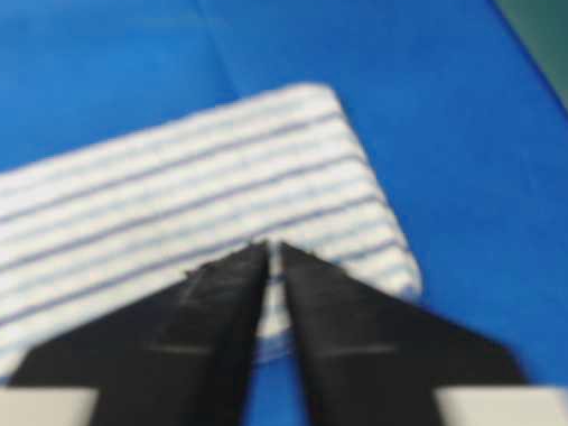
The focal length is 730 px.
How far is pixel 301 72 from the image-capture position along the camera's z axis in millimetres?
456

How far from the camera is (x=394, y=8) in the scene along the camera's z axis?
48.4cm

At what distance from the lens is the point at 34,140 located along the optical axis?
0.430 m

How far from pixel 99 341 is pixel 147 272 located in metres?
0.288

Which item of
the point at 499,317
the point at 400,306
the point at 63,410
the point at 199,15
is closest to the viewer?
the point at 63,410

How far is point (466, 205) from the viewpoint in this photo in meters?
0.401

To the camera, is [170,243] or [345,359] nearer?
[345,359]

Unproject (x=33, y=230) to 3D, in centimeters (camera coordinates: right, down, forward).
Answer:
(-13.5, 0.9, 39.2)

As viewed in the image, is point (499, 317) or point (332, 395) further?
point (499, 317)

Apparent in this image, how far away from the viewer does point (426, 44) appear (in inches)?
18.35

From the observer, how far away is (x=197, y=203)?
399mm

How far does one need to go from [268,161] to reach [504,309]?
151 mm

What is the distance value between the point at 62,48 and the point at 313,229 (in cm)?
21.2

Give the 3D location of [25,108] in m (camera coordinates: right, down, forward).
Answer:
(-0.157, -0.064, 0.443)

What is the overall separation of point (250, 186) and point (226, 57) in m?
0.104

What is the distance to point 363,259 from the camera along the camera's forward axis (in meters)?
0.378

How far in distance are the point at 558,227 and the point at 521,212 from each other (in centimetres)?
2.1

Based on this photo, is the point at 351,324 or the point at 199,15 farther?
the point at 199,15

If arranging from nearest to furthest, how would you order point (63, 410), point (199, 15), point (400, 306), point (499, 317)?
1. point (63, 410)
2. point (400, 306)
3. point (499, 317)
4. point (199, 15)

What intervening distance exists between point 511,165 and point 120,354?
0.364 m

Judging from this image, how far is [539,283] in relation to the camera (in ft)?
1.232

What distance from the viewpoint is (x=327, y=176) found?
40.7 centimetres

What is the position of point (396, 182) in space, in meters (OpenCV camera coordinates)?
(0.063, -0.017, 0.411)
